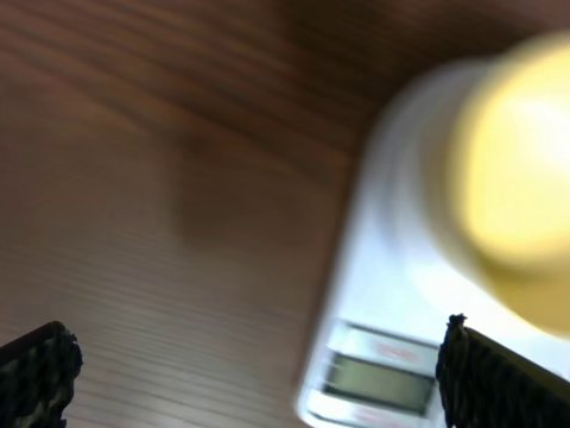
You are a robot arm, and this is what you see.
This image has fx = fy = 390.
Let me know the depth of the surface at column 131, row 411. about 0.205 metres
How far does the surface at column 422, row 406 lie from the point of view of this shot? about 0.215 metres
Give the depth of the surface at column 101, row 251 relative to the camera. about 0.203 metres
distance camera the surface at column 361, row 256 about 0.205 metres
